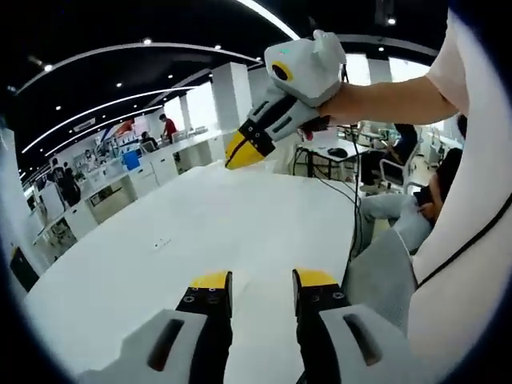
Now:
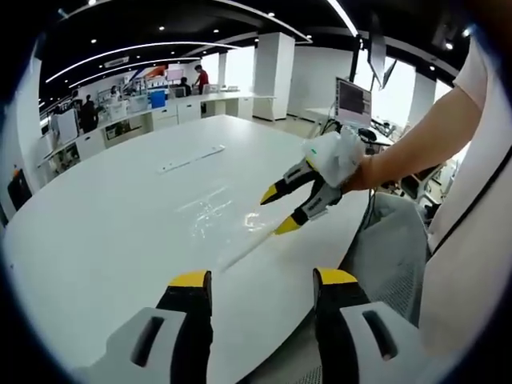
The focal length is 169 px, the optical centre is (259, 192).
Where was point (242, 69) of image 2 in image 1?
[204, 107]
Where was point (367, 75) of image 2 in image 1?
hidden
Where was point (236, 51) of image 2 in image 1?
[194, 91]
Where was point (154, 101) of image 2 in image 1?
[128, 162]
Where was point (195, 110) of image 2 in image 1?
[170, 163]
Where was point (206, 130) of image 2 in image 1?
[188, 190]
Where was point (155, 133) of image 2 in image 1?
[140, 201]
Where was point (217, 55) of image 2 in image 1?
[177, 99]
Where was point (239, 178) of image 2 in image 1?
[229, 241]
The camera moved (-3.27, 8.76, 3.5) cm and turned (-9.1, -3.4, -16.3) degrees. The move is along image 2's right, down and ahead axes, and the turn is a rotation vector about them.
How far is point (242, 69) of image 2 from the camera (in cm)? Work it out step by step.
In image 1: (204, 107)
Lens distortion: too large to triangulate
Estimated depth ≈ 445.9 cm
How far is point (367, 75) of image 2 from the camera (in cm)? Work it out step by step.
In image 1: hidden, so can't triangulate
Estimated depth ≈ 250.0 cm
